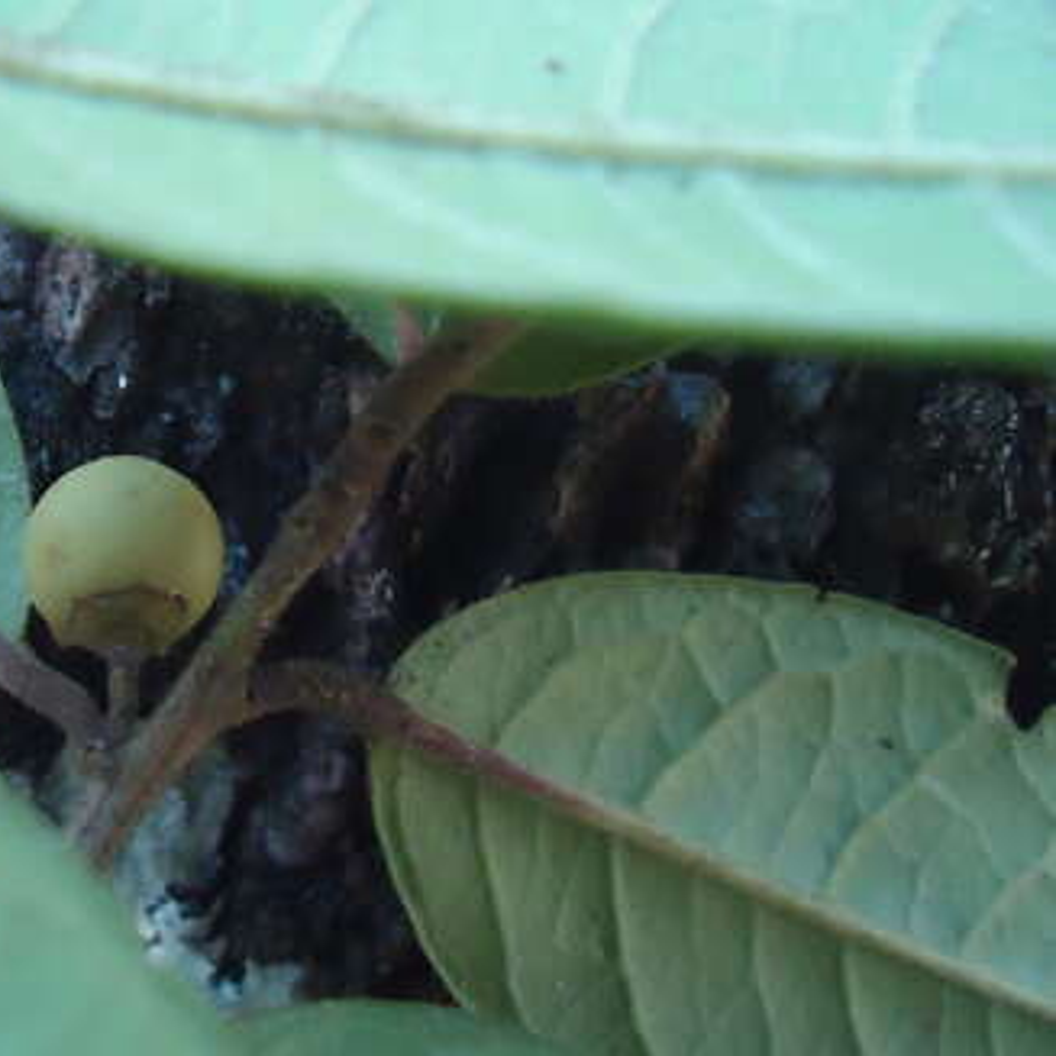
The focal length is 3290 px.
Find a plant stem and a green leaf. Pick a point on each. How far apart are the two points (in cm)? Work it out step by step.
Plant stem: at (282, 576), depth: about 14.2 cm
Green leaf: at (524, 356), depth: about 13.3 cm
Difference across the image: about 1.3 cm
Depth difference = 14.2 - 13.3 = 0.9 cm
Total distance = sqrt(difference across the image^2 + depth difference^2) = sqrt(1.3^2 + 0.9^2) = 1.6 cm
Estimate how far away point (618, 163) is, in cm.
11.2
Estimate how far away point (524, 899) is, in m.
0.151
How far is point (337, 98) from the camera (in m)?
0.112
